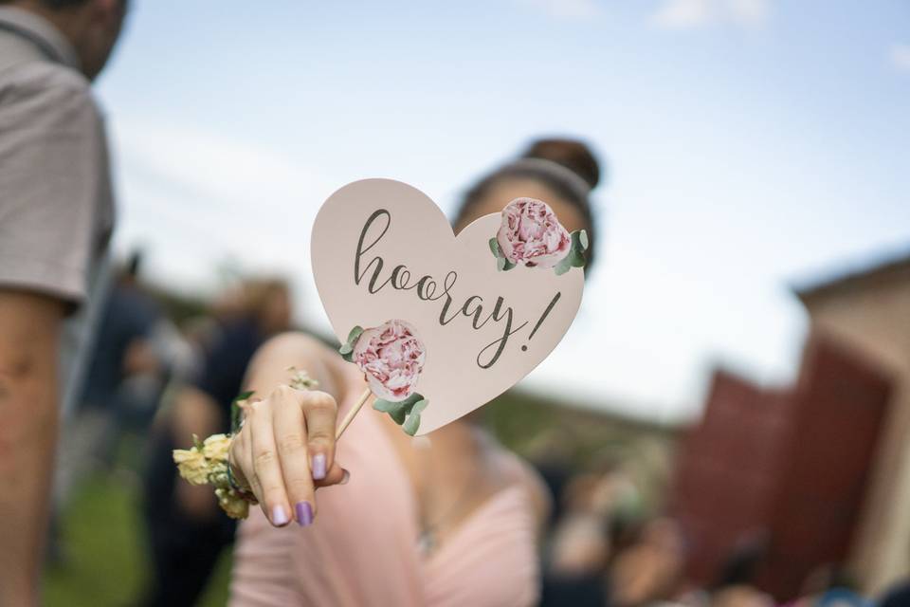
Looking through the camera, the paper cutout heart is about 90.4 cm away.
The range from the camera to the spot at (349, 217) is 89.6 cm.
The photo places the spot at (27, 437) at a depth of 97.7 cm.
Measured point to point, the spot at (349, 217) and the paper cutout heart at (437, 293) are 7.6 cm apart.
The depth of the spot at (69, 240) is 100.0 cm.
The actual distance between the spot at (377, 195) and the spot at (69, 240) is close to 25.5 cm.
